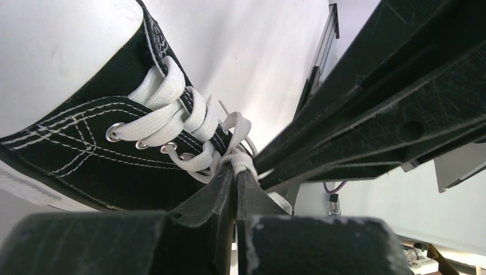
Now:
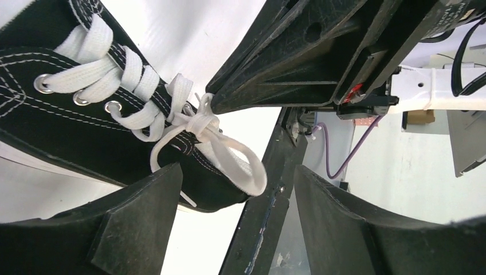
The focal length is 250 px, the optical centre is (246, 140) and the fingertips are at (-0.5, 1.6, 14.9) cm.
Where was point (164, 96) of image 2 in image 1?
[221, 135]
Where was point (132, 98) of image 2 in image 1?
[190, 140]
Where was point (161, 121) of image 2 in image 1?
[216, 160]
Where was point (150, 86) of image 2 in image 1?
[211, 128]
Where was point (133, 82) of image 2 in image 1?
[196, 124]
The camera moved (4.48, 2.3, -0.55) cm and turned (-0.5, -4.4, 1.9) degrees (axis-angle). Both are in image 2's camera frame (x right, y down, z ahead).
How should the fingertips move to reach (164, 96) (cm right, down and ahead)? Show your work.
Same point in image 1: (221, 135)
Lens distortion: small
Without the rotation = (221, 135) rotated by (0.5, 4.4, -1.9) degrees = (240, 133)
Disparity in x = 240 − 164 = 76 px
Pixels from centre = 240 − 246 = -6 px
Depth = (focal length × move right − pixels from centre × move ahead) ÷ disparity = (250 × 4.48 − (-6) × (-0.55)) ÷ 76 = (1120 − 3.3) ÷ 76 = 1116.7 ÷ 76 = 14.7 cm
Right of the camera = (x − centre x) × depth ÷ focal length = (164 − 246) × 14.7 ÷ 250 = -4.8 cm
Down from the camera = (y − centre y) × depth ÷ focal length = (96 − 140) × 14.7 ÷ 250 = -2.6 cm
From the fingertips = (right, down, depth) − fingertips = (-4.8, -2.6, 14.7) − (-0.5, 1.6, 14.9) = (-4.3, -4.2, -0.2) cm
Between the fingers? no
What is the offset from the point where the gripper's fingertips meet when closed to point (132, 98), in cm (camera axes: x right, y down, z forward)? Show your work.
Same point in image 1: (190, 140)
Lens distortion: small
Without the rotation = (190, 140) rotated by (0.5, 4.4, -1.9) degrees = (210, 139)
Disparity in x = 210 − 132 = 78 px
Pixels from centre = 210 − 246 = -36 px
Depth = (focal length × move right − pixels from centre × move ahead) ÷ disparity = (250 × 4.48 − (-36) × (-0.55)) ÷ 78 = (1120 − 19.8) ÷ 78 = 1100.2 ÷ 78 = 14.1 cm
Right of the camera = (x − centre x) × depth ÷ focal length = (132 − 246) × 14.1 ÷ 250 = -6.4 cm
Down from the camera = (y − centre y) × depth ÷ focal length = (98 − 140) × 14.1 ÷ 250 = -2.4 cm
From the fingertips = (right, down, depth) − fingertips = (-6.4, -2.4, 14.1) − (-0.5, 1.6, 14.9) = (-5.9, -4.0, -0.8) cm
Between the fingers? no
